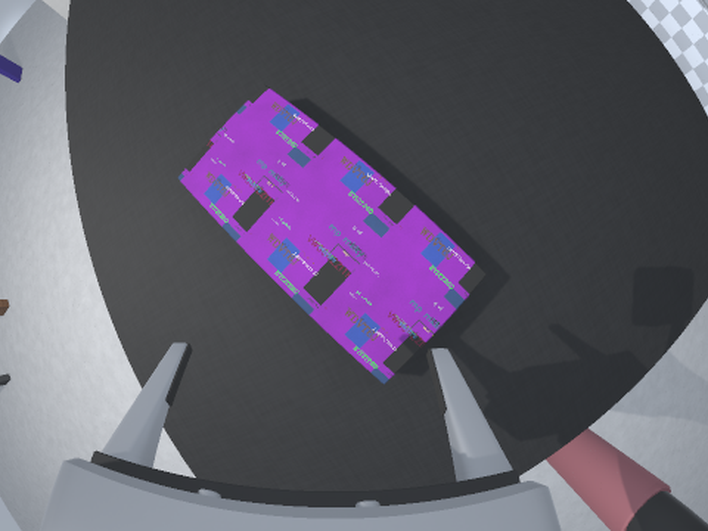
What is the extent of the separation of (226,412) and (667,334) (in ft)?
1.407

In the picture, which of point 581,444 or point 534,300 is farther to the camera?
point 581,444

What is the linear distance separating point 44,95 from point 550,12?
2565 mm

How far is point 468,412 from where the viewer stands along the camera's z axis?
8.6 centimetres

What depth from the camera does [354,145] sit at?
231mm

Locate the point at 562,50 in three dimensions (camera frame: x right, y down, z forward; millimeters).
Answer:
(215, -218, 223)

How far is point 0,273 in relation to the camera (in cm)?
111.8

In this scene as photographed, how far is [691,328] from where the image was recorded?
882mm

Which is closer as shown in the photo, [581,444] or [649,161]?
[649,161]

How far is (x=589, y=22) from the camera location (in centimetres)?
22.2

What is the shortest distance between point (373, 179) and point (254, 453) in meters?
0.236

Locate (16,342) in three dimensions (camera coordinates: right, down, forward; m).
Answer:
(-2.017, 0.470, 1.088)

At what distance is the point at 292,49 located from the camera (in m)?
0.238

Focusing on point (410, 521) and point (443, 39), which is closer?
point (410, 521)

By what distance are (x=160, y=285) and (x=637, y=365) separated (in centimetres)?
44.6

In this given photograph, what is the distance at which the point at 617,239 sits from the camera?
0.705ft

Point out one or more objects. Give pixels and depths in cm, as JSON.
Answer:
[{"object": "box", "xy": [331, 232], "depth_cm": 19.8}]

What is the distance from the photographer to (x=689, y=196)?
8.21 inches
